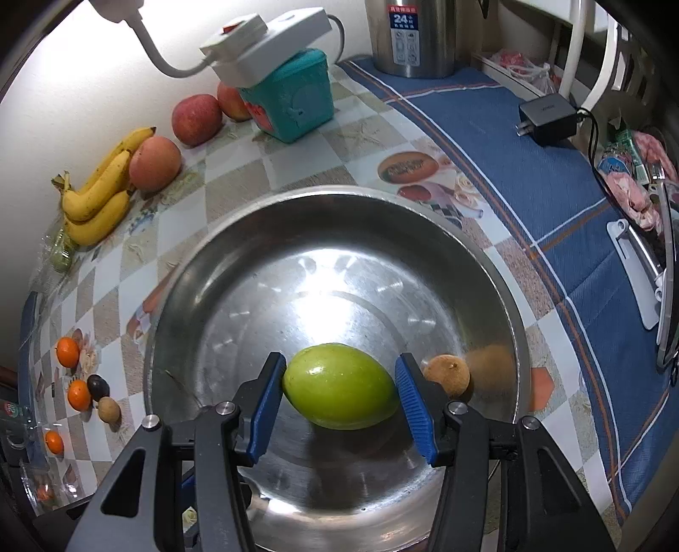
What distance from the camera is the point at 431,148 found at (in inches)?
7.80

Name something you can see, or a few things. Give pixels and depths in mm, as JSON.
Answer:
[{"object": "longan", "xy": [447, 375], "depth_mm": 119}, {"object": "green fruit", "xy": [339, 388], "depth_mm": 102}]

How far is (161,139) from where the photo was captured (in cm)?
21.8

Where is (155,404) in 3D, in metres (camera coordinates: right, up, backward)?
(-0.123, -0.076, -0.131)

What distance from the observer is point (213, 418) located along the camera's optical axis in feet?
0.229

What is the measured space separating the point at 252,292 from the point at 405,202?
11.8 centimetres

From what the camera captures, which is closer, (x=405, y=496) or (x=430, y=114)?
(x=405, y=496)

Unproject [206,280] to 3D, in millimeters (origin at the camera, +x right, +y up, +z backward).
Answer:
(-94, 8, -169)

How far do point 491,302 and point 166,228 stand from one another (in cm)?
28.7

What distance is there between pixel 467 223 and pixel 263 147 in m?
0.213

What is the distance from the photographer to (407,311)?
155 millimetres

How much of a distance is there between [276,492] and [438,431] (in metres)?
0.126

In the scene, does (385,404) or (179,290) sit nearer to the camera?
(385,404)

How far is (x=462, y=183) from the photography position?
179mm

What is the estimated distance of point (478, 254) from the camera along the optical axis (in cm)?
12.6

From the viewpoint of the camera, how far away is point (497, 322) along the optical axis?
11.9 cm

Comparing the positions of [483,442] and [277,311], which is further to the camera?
[277,311]

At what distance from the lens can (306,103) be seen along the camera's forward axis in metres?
0.201
